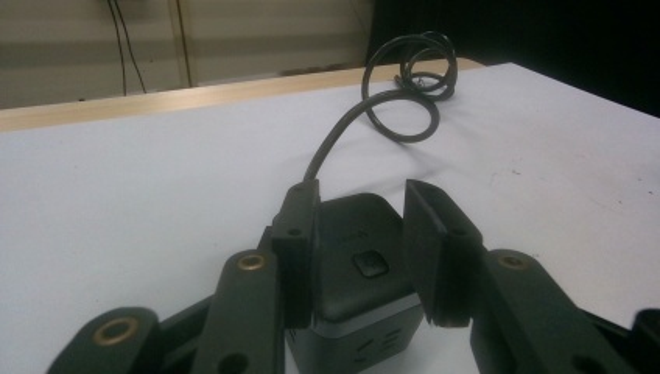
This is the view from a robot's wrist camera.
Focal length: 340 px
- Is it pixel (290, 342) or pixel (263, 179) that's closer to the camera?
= pixel (290, 342)
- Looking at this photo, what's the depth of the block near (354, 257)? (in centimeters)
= 13.6
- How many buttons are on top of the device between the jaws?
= One button.
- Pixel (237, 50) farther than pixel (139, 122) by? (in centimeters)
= 111.8
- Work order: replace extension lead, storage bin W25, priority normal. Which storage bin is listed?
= Bin W25.
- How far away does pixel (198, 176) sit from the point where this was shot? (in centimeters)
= 25.7
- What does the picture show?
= A gripper's two dark jaws are around a dark cube-shaped power outlet with a coiled cable, on a white tabletop.
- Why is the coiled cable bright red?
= The coiled cable isn't red; it is dark grey or black.
